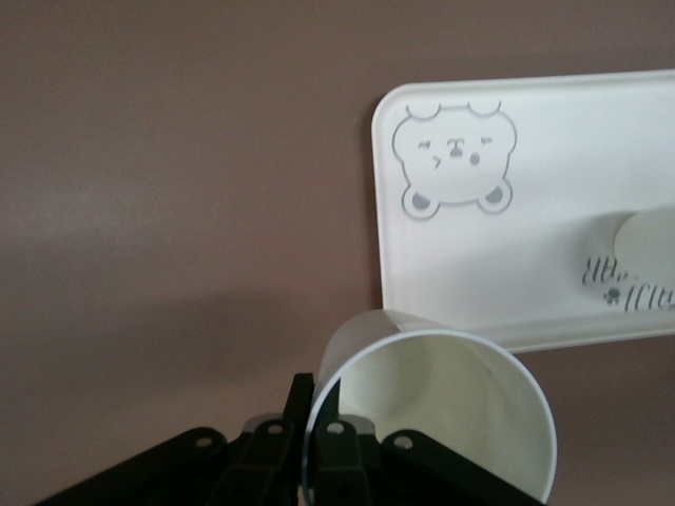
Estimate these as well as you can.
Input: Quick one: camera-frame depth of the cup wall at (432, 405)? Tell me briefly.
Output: Depth: 19.9 cm.
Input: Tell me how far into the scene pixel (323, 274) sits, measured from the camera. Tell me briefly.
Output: 33.2 cm, roughly.
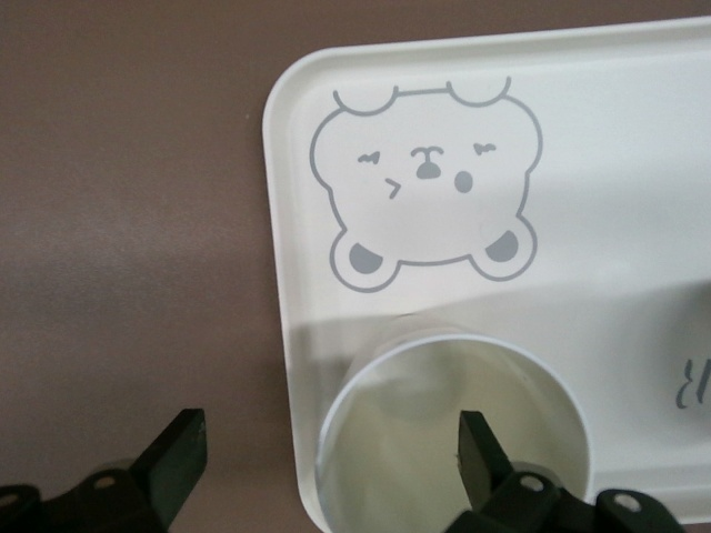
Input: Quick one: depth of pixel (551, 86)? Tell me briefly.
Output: Depth: 19.0 cm.
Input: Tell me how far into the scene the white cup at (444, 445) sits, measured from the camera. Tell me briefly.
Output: 19.5 cm, roughly.
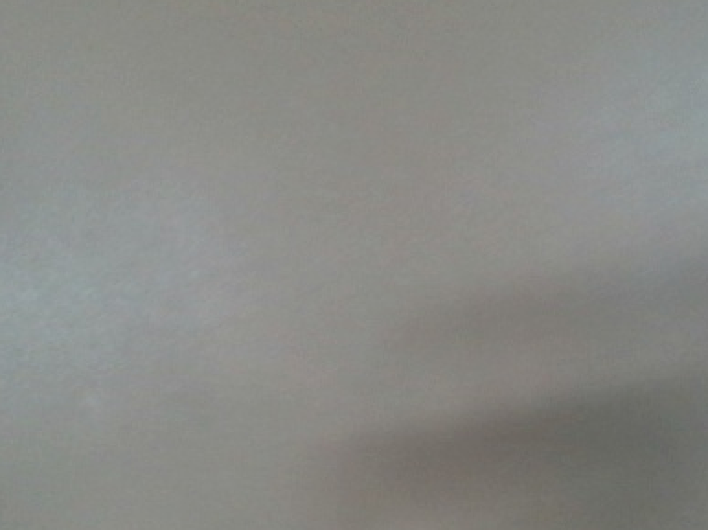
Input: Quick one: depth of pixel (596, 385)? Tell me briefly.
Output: Depth: 35.6 cm.
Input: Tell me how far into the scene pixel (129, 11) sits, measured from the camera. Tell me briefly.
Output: 36.3 cm, roughly.
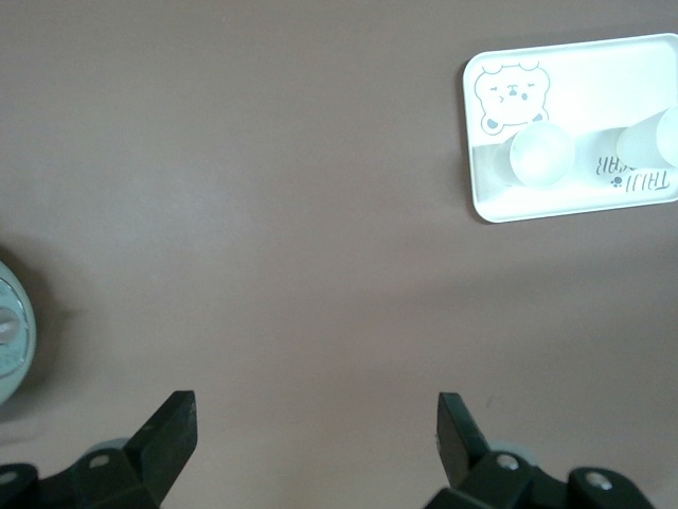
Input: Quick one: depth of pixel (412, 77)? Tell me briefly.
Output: Depth: 53.5 cm.
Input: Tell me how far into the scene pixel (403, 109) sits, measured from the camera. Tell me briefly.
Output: 53.9 cm, roughly.
